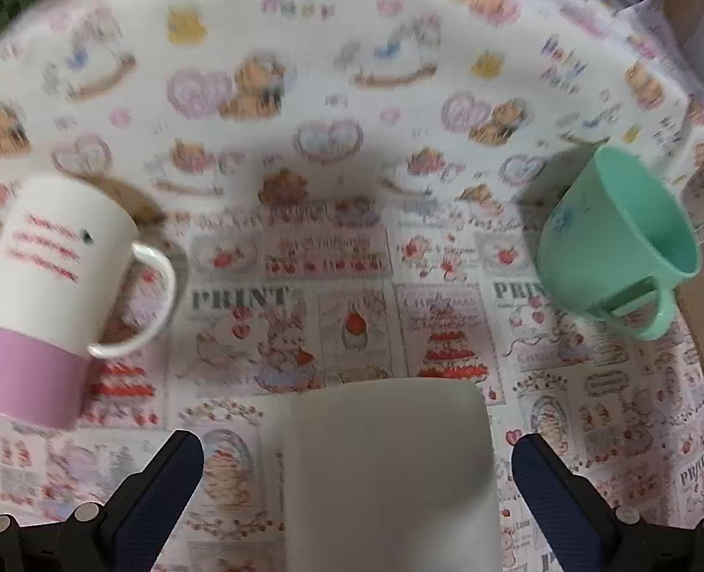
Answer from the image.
* **Distance (point (130, 299), point (596, 446)) (centimetres):** 28.7
* **point (392, 322) depth value (centimetres):** 19.2
* **point (50, 374) to point (386, 98) dist (centimetres):** 19.4
* **point (556, 527) distance to camera (centimetres):** 6.8
* **closest to lens, point (121, 411) or point (130, 299):** point (121, 411)
* **range to point (596, 446) (centimetres):** 17.0
* **point (50, 374) depth estimate (centimetres):** 11.0
* **point (392, 322) to point (556, 527) dist (centimetres):** 13.4
